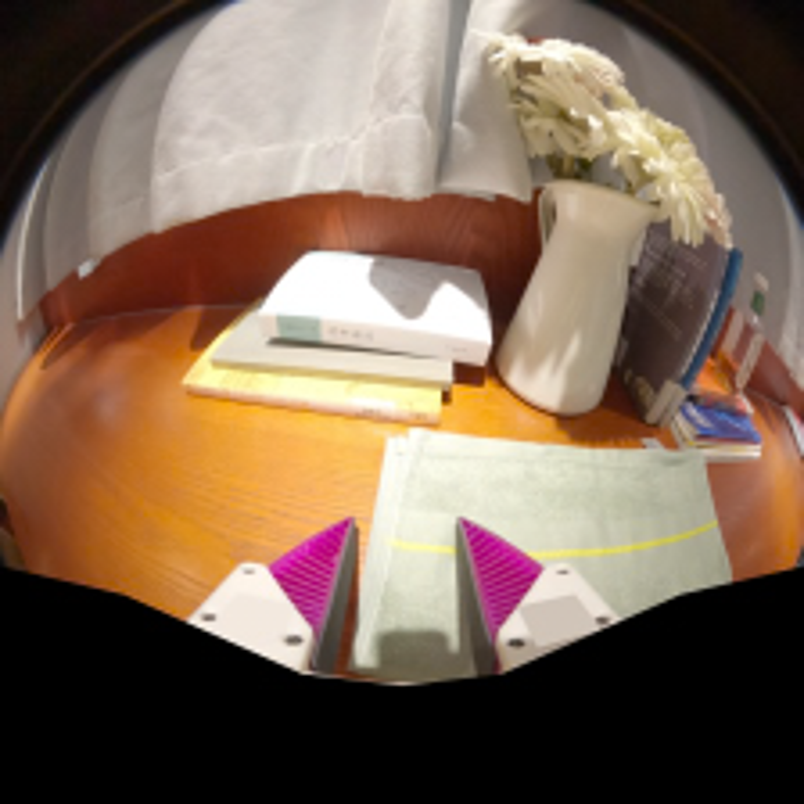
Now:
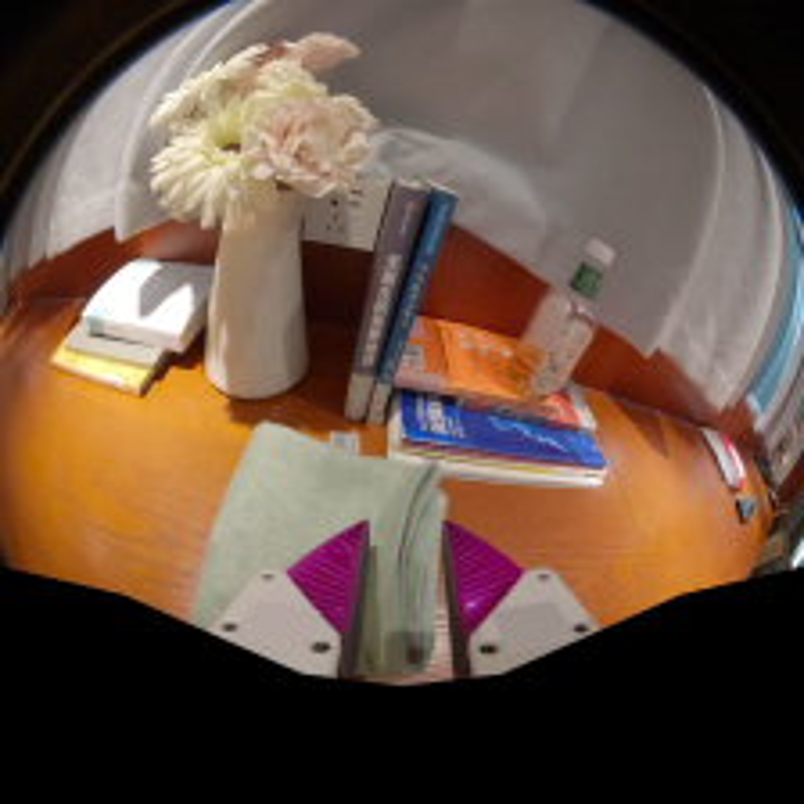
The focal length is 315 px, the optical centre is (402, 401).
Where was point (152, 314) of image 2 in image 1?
[423, 314]
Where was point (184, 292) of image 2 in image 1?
[451, 292]
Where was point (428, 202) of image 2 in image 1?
[729, 254]
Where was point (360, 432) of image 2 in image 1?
[658, 435]
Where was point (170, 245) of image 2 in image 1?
[377, 234]
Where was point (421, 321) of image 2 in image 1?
hidden
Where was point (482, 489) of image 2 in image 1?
[723, 468]
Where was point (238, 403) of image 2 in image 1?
[565, 421]
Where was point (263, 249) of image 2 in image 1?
[623, 259]
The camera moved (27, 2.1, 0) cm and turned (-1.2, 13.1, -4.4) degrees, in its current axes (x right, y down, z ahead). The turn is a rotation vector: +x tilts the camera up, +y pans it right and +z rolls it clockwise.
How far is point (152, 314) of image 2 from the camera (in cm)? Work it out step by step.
In image 1: (423, 314)
Lens distortion: too large to triangulate
Depth ≈ 28.0 cm
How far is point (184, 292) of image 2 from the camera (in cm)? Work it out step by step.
In image 1: (451, 292)
Lens distortion: too large to triangulate
Depth ≈ 31.5 cm
